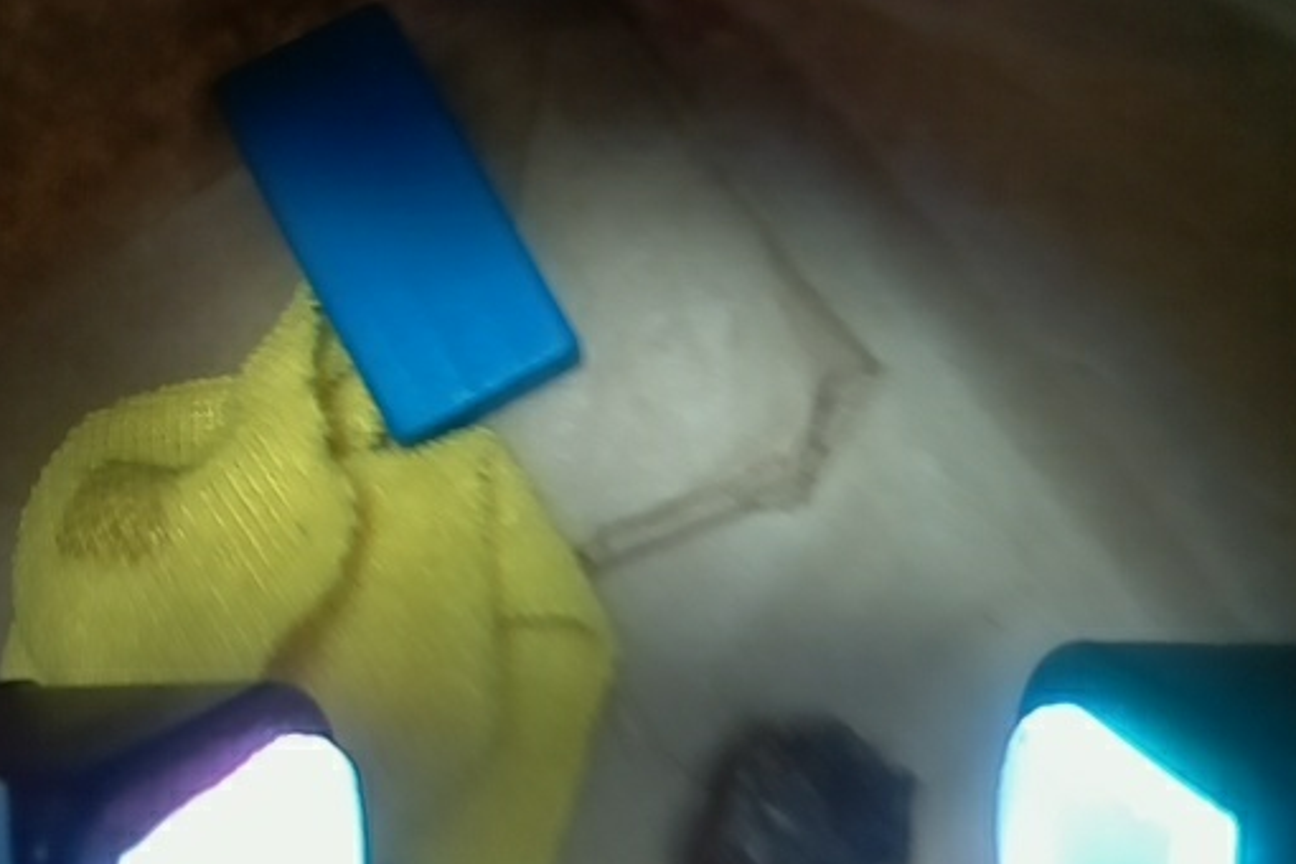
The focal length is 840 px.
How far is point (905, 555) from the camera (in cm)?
12.9
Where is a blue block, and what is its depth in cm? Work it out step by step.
Location: (395, 219)
Opposite edges: (305, 272), (486, 174)
Size in pixels = sqrt((486 - 305)^2 + (272 - 174)^2) = 206 px
Real size ≈ 2.9 cm
Depth = focal length * real size / size in pixels = 840 * 2.9 / 206 = 11.8 cm
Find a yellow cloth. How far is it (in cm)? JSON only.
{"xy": [301, 606], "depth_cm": 9.9}
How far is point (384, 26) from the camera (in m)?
0.123
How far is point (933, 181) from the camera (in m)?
0.123
